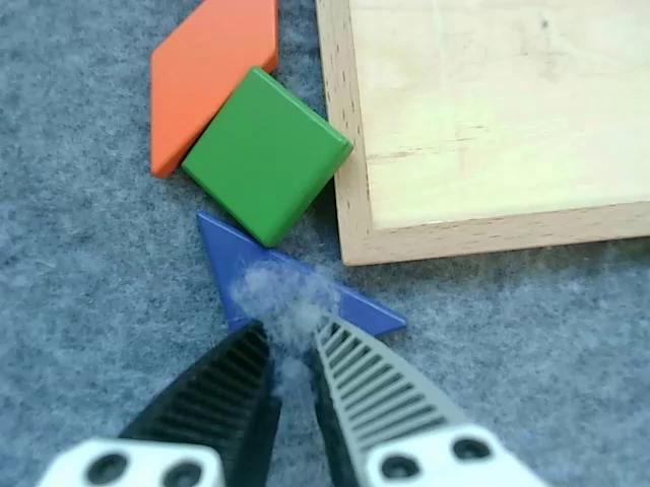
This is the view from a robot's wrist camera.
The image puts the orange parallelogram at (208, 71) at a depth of 12.6 cm.
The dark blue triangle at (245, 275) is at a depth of 12.3 cm.
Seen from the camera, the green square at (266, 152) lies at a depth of 11.9 cm.
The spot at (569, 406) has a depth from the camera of 12.6 cm.
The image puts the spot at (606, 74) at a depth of 13.0 cm.
